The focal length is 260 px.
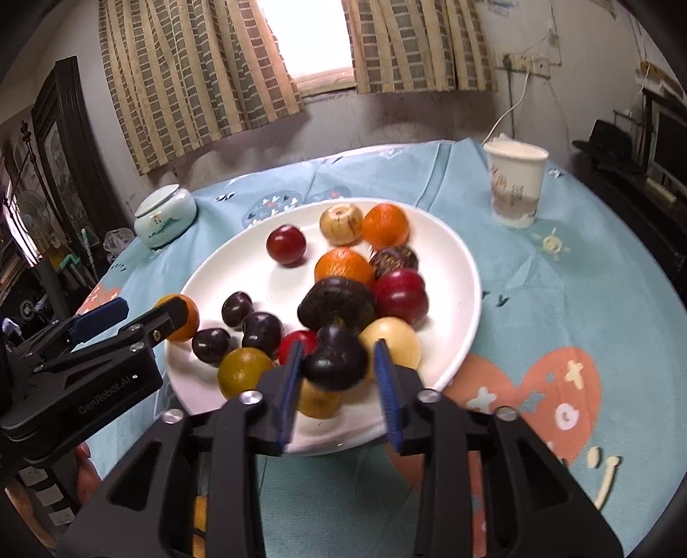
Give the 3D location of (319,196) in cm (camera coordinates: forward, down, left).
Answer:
(37.4, -12.3, 3.0)

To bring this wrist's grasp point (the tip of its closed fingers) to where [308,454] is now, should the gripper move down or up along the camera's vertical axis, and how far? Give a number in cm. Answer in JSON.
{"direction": "down", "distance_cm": 4.8}

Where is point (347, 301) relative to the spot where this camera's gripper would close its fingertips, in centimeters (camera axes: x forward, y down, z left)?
(2.1, -2.5, -0.3)

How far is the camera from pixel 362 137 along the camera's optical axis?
2.898 feet

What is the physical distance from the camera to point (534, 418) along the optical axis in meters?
0.109

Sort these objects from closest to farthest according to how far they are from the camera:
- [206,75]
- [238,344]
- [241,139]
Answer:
[238,344] < [206,75] < [241,139]

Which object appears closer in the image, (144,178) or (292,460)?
(292,460)

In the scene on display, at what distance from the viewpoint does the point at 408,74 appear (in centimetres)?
58.7

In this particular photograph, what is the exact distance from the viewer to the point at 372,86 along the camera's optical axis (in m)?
0.662

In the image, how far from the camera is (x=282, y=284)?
0.247 m

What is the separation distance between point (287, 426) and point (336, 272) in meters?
0.122

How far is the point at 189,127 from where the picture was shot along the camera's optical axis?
848 mm

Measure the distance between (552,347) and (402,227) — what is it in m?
0.160

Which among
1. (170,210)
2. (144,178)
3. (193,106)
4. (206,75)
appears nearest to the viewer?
(170,210)

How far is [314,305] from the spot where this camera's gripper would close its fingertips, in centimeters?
3.8

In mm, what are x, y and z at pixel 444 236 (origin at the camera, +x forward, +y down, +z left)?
(208, -37, -88)

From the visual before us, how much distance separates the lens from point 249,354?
146 mm

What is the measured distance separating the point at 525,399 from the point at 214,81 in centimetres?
104.9

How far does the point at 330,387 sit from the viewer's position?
102mm

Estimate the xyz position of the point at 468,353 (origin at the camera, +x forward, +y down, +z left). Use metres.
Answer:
(0.158, 0.049, -0.086)

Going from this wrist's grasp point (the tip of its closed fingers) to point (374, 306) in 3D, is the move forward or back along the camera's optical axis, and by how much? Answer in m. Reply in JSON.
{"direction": "forward", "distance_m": 0.026}

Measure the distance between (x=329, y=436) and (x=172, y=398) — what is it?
0.149 meters

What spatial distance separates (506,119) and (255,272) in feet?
3.298

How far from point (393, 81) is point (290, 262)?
2.481 ft

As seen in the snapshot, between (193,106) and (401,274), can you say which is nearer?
(401,274)

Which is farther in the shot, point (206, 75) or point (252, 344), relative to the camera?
point (206, 75)

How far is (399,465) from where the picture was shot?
118mm
